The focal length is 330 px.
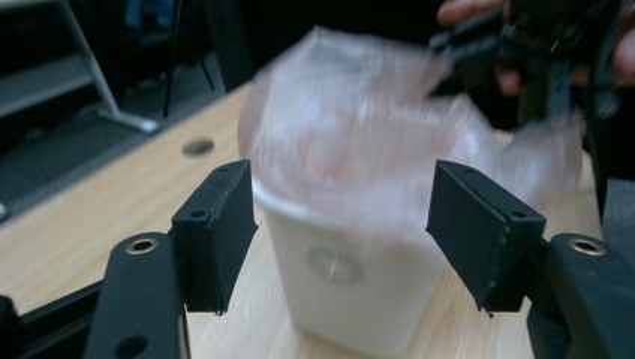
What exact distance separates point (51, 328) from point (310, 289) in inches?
6.66

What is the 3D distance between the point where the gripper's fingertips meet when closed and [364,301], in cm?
12.0

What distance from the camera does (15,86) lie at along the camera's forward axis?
5.120 ft

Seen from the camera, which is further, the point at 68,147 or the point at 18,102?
the point at 68,147

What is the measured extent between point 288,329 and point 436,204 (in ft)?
0.72

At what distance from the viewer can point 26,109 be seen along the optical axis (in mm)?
1749

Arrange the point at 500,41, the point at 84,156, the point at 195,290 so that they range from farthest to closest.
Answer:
the point at 84,156, the point at 500,41, the point at 195,290

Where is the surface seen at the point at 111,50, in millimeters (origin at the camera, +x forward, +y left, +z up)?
(1969, 1258, 794)

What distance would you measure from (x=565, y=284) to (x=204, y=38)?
2569 mm

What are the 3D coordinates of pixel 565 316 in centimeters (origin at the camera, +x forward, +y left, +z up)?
(5.6, -4.3, -2.4)

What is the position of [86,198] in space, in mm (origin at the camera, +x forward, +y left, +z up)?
(413, 296, -24)

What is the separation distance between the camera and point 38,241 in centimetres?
35.8

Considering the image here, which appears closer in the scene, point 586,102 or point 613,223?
point 586,102

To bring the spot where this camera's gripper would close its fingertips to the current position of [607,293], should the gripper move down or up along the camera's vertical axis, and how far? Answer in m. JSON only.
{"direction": "down", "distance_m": 0.017}

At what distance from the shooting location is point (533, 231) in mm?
70

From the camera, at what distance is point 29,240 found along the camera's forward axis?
1.181 ft

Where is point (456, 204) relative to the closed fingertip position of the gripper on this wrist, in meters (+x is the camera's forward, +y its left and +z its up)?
(-0.020, -0.029, -0.005)

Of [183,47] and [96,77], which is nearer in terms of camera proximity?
[96,77]

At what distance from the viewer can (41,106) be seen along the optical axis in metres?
1.80

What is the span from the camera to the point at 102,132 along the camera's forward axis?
183.2 centimetres

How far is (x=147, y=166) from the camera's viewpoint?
463 millimetres

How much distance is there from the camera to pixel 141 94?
7.155 ft

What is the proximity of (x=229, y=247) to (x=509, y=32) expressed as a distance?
24.0cm

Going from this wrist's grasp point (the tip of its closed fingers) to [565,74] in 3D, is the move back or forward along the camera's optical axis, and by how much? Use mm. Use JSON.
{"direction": "forward", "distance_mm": 85}

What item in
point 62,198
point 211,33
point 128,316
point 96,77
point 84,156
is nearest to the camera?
point 128,316

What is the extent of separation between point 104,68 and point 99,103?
230 mm

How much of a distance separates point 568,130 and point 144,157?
1.637ft
